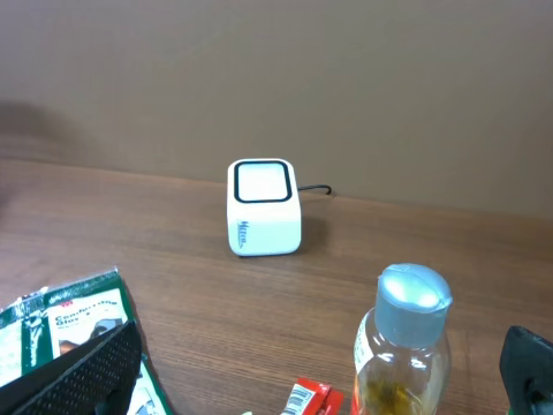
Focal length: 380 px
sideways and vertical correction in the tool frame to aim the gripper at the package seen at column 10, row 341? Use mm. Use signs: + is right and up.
[-265, -164]
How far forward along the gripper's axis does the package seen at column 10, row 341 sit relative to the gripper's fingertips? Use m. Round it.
0.16
